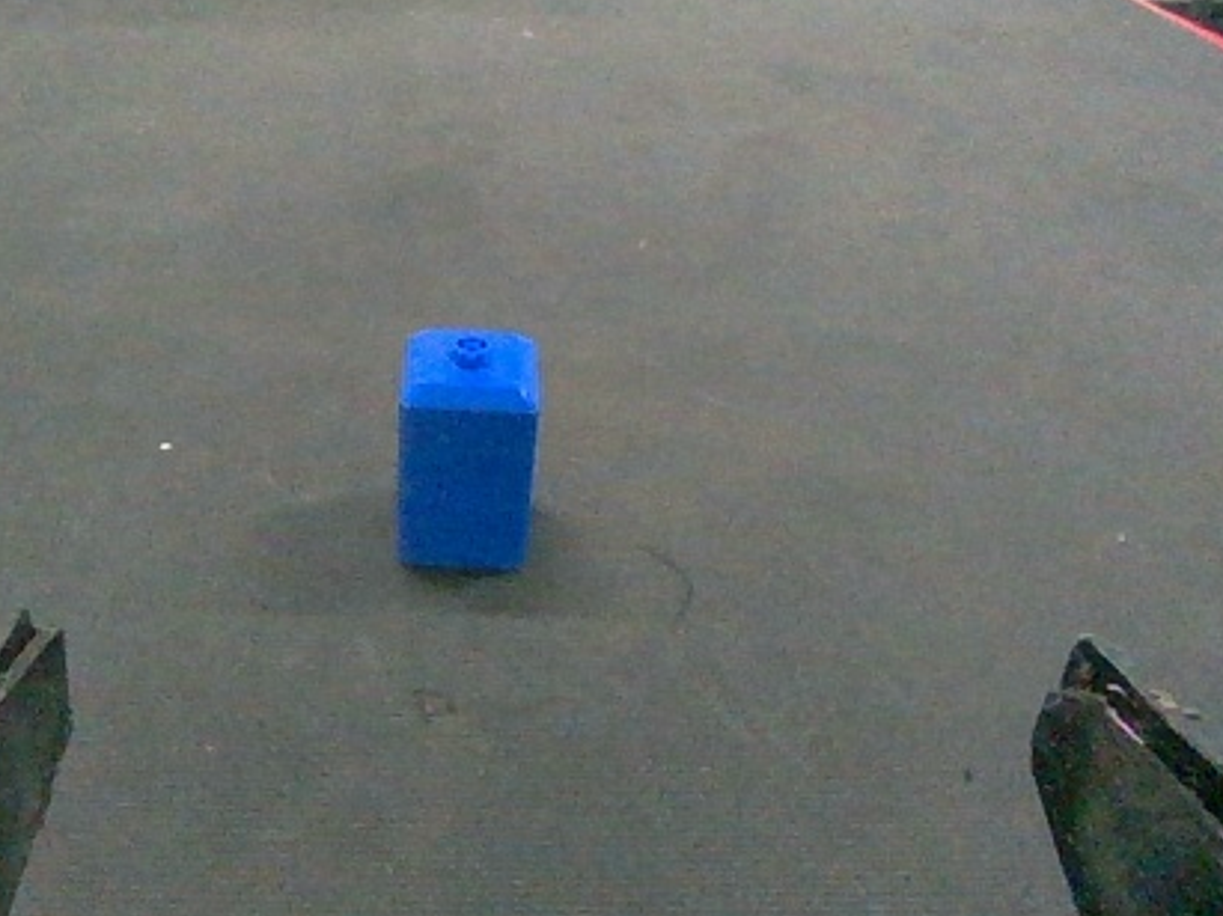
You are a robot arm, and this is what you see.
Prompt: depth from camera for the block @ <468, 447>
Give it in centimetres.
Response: 38.9 cm

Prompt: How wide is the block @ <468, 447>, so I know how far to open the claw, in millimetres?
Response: 44 mm

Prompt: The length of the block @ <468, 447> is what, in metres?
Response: 0.082 m

